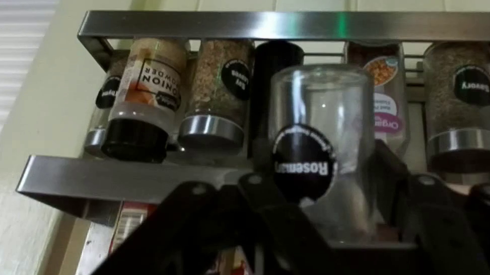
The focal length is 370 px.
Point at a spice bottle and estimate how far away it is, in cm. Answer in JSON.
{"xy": [466, 151], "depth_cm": 22.2}
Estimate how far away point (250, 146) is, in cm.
26.6
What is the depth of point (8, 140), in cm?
32.3
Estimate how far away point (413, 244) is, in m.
0.100
